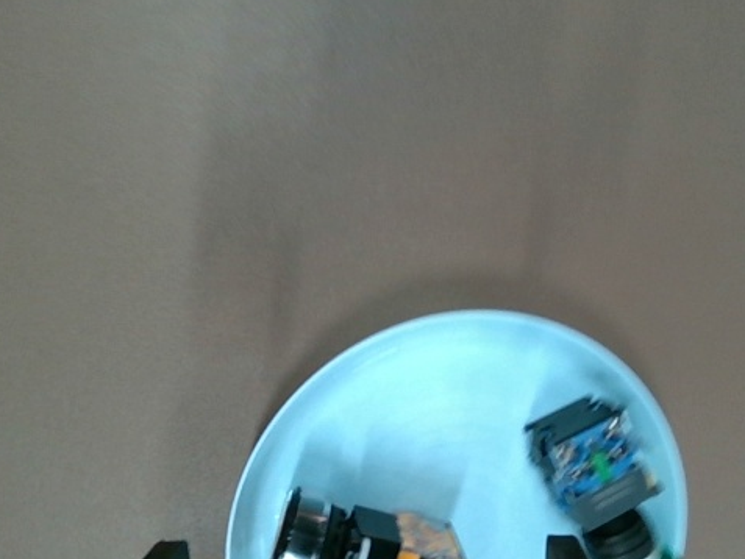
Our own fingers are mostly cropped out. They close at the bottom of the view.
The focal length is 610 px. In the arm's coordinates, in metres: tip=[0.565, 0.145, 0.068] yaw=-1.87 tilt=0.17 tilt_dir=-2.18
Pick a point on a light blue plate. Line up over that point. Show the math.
Light blue plate: pixel (409, 422)
Spot straight below the gripper: (353, 457)
Error right in the picture ~ 0.022 m
Error up in the picture ~ 0.013 m
Picture right, in the arm's axes = (cos(yaw), sin(yaw)) = (cos(-1.87), sin(-1.87)) = (-0.295, -0.956)
Picture up, in the arm's axes = (-sin(yaw), cos(yaw)) = (0.956, -0.295)
Move = error right * picture right + error up * picture up = 0.022 * (-0.295, -0.956) + 0.013 * (0.956, -0.295) = (0.006, -0.025) m
New position = tip + move = (0.565, 0.145) + (0.006, -0.025) = (0.571, 0.120) m
Length of the move = sqrt(0.006**2 + (-0.025)**2) = 0.026 m
Lined up already (within 0.02 m)? 0.026 >= 0.02, so no
